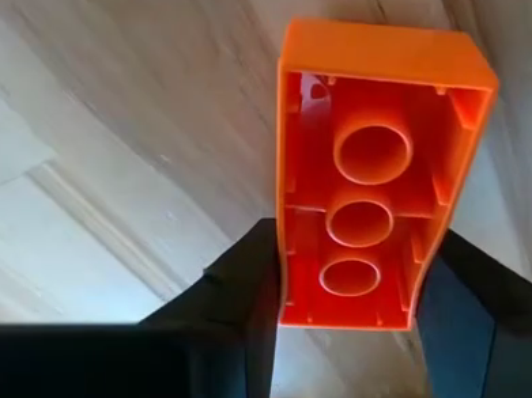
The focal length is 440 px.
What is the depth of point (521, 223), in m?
0.117
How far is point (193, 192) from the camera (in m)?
0.110
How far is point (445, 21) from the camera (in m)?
0.085
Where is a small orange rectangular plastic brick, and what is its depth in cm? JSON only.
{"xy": [412, 78], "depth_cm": 6.6}
